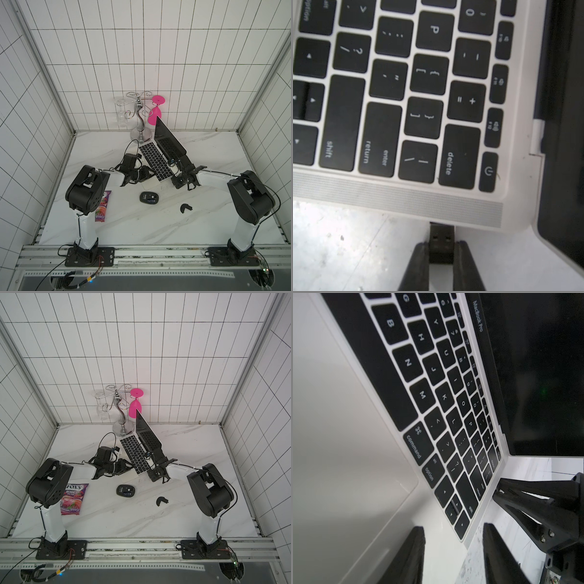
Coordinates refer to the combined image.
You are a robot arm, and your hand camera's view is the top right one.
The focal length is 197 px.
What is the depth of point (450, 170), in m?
0.089
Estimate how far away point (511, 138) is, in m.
0.090
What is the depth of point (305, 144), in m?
0.089
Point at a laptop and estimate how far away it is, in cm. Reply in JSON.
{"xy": [386, 199], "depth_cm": 9.0}
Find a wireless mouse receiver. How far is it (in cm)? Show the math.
Pixel: (442, 242)
Opposite edges: (428, 243), (454, 244)
Size in the image = √((454 - 428)² + (244 - 243)²) = 26 px
Actual size ≈ 1.2 cm
Distance from the camera = focal length · actual size / size in the image = 197 · 1.2 / 26 = 9.1 cm
